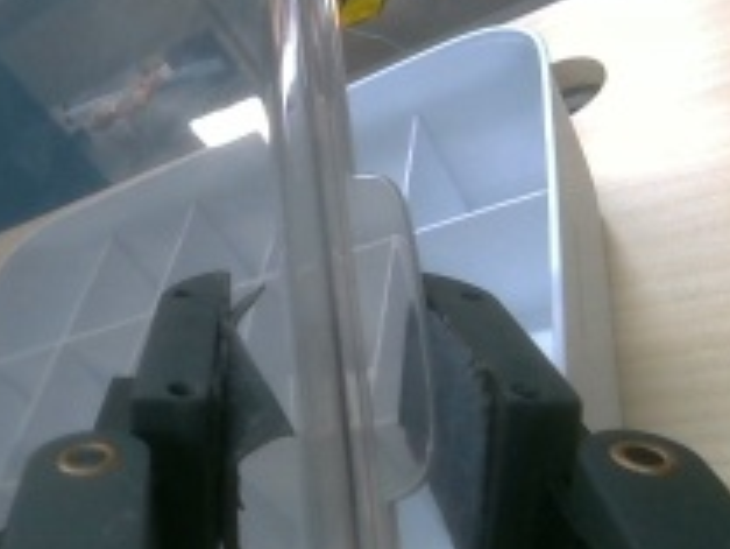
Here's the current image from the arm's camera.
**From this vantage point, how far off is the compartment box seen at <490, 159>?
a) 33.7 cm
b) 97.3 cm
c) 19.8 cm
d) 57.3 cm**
a) 33.7 cm

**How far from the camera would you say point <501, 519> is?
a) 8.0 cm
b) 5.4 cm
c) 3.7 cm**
a) 8.0 cm

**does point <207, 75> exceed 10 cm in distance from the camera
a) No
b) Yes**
b) Yes

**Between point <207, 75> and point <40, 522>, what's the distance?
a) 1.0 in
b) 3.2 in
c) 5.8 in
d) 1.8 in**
c) 5.8 in

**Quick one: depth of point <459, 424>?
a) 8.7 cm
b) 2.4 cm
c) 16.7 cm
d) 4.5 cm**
a) 8.7 cm

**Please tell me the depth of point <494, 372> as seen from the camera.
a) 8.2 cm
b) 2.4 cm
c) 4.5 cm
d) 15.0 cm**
a) 8.2 cm

